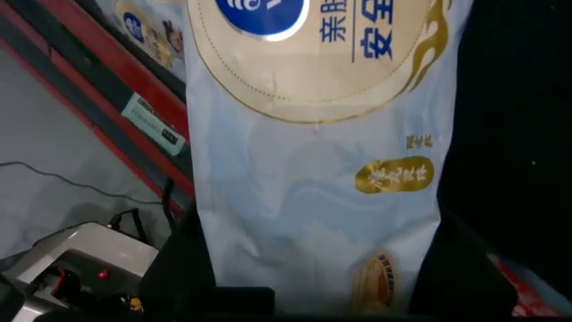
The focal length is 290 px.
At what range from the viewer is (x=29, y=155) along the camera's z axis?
1145 mm

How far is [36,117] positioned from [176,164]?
904 mm

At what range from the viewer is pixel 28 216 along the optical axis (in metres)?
1.073

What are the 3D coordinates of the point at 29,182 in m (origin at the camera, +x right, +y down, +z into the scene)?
(-0.974, 0.081, 1.116)

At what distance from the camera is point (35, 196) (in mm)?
1107

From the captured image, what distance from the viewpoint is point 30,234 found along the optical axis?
1042mm

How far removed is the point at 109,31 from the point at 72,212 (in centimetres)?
100.7

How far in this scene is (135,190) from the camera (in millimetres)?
1165

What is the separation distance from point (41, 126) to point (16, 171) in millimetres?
195

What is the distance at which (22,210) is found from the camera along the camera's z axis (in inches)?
42.41

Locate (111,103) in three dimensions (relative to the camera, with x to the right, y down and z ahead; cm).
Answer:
(-44.4, -15.1, 75.2)

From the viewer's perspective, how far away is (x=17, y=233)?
1.032m

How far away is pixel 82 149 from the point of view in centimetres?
117.9

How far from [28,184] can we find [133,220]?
0.421 m
